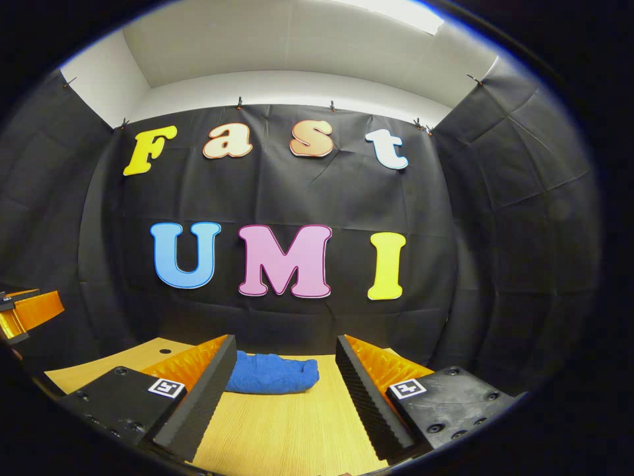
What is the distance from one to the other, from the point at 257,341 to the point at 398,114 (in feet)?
6.149

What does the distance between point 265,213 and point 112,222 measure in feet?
2.552

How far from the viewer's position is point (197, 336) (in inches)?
28.47

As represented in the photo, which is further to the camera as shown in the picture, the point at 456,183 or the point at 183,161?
the point at 456,183

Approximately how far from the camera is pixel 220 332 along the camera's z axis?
0.737 metres

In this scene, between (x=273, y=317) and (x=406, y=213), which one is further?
(x=406, y=213)

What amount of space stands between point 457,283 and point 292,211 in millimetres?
884

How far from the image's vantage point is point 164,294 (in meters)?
0.719

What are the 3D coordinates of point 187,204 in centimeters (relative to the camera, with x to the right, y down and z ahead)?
(-54.0, -16.7, 76.6)

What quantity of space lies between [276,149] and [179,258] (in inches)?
27.17

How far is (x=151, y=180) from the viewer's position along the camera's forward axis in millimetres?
748

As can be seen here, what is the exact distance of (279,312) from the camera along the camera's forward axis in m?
0.770

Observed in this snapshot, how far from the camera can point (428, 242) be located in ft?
2.926

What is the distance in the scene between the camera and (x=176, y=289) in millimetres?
728

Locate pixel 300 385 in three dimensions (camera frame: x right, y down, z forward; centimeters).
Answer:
(-2.7, 49.0, 48.0)

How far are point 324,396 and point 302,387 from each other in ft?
0.250

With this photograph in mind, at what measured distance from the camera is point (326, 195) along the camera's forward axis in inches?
33.73

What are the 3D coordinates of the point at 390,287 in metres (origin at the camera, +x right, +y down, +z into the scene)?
(0.314, 0.231, 0.829)

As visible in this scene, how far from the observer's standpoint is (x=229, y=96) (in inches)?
40.21

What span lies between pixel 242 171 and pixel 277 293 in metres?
0.596
